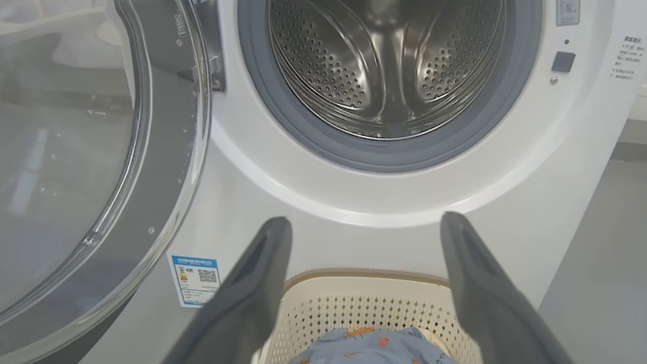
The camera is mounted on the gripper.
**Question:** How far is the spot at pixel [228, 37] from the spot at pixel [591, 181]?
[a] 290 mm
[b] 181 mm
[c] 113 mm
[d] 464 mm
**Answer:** d

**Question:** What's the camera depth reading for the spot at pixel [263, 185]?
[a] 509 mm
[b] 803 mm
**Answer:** a

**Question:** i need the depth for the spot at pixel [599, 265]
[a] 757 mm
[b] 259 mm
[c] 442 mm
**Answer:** a

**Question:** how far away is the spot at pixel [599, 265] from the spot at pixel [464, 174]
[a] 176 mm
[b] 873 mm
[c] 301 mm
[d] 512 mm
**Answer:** d

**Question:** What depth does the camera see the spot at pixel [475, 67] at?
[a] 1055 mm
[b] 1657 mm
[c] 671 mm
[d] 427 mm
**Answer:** d

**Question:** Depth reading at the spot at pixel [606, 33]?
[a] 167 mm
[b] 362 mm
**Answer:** b

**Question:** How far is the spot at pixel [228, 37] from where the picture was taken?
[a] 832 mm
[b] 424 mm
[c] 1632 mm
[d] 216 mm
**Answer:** b

